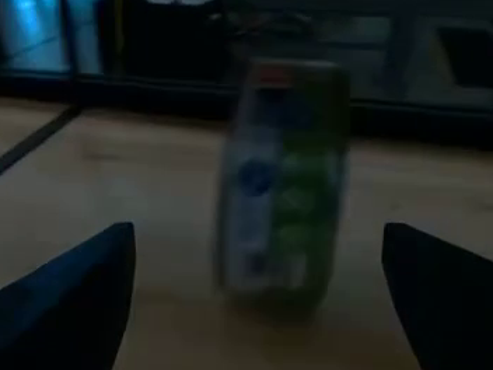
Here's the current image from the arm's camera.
Q: Quick sanity check: is the green-labelled can located at (279, 185) closer than 3 cm to the end effector tips?
A: yes
